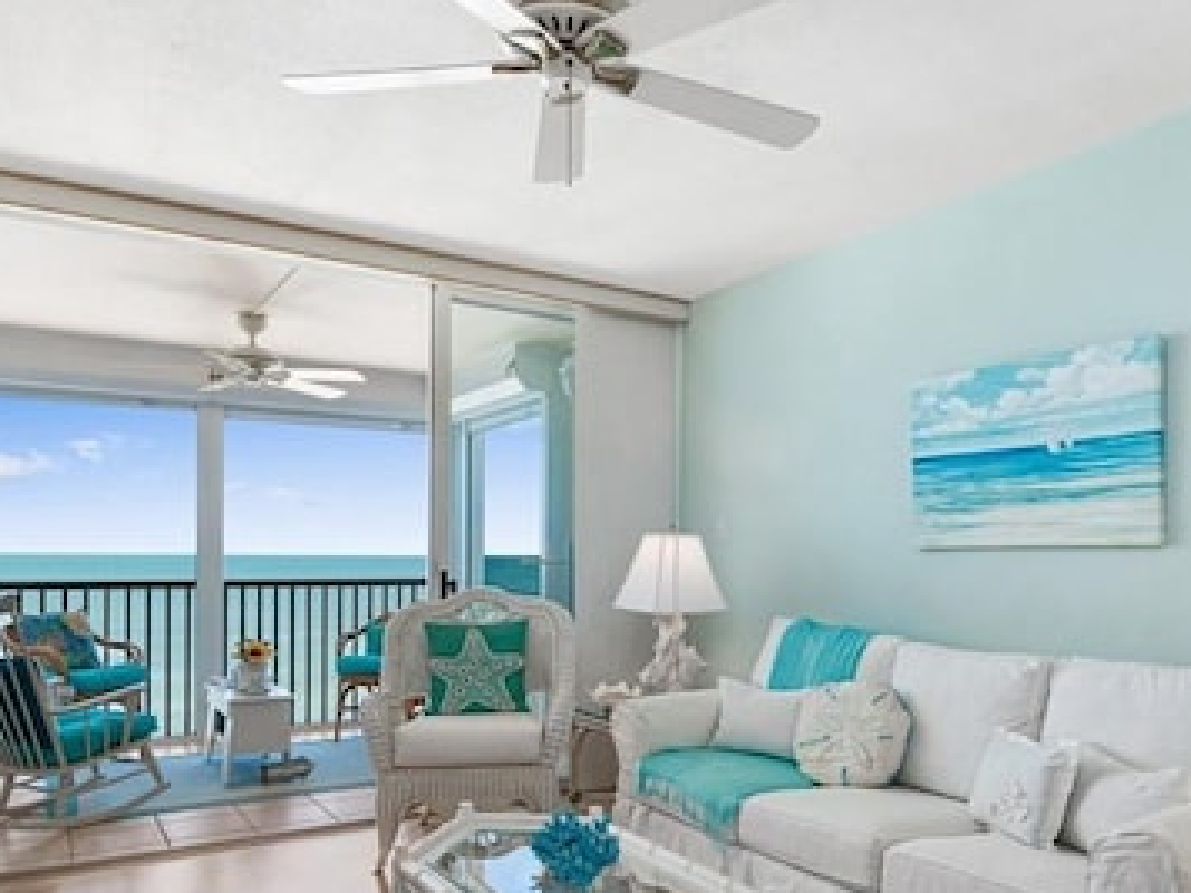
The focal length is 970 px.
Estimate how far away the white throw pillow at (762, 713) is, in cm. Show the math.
Edge pixels: (716, 712), (797, 725)
True size ≈ 28.4 cm
Size in pixels = √((797 − 716)² + (725 − 712)²) = 82 px
Depth = focal length × true size ÷ size in pixels = 970 × 28.4 ÷ 82 = 336.0 cm
